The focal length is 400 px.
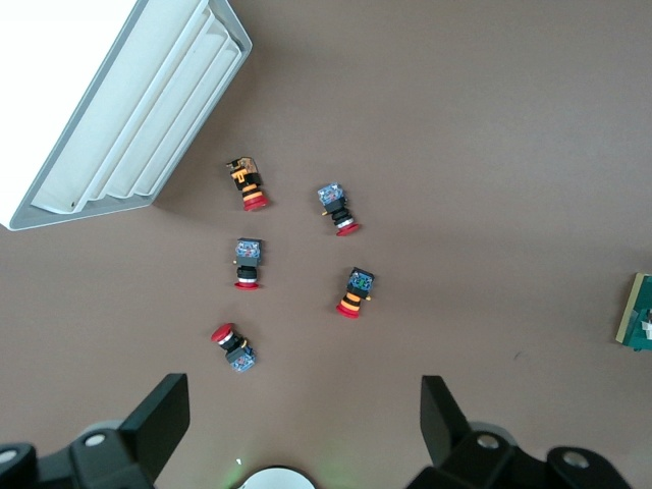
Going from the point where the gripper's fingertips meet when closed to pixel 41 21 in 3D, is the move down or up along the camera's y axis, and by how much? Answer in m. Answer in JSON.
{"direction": "up", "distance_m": 0.238}

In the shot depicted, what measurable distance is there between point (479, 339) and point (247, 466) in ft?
1.53

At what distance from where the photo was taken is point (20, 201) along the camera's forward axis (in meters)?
0.33

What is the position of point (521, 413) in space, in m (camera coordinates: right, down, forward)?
(0.337, 0.289, 0.689)

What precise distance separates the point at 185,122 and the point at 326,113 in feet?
0.66

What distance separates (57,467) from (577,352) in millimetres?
761

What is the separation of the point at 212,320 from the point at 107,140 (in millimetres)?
347

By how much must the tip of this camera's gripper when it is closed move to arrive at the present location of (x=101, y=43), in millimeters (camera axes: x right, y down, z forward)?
(-168, -223, 142)

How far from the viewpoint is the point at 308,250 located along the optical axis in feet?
2.06

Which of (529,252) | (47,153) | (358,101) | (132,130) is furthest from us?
(529,252)

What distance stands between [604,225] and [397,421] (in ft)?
1.55

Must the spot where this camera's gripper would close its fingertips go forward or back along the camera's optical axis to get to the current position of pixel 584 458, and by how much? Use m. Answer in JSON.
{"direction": "back", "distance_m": 0.070}

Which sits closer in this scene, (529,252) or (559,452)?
(559,452)

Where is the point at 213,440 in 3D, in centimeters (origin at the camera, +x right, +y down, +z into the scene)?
(-20.5, 33.9, 69.4)

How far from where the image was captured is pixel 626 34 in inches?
22.52

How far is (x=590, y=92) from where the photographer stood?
0.59 m

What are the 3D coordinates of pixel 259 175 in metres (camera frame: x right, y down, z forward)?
(-0.107, -0.112, 0.604)

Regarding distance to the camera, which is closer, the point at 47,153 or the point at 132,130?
the point at 47,153

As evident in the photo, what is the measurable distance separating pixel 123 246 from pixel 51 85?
13.94 inches

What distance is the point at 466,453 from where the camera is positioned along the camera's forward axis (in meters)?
0.10

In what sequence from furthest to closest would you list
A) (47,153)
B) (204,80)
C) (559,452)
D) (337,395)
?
(337,395), (204,80), (47,153), (559,452)

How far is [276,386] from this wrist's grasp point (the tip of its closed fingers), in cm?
54.5

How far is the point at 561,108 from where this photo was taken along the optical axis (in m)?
0.59

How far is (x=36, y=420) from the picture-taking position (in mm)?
683

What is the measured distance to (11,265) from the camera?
2.067ft

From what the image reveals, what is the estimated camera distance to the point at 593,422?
0.69 m

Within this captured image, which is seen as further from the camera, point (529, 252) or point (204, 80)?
point (529, 252)
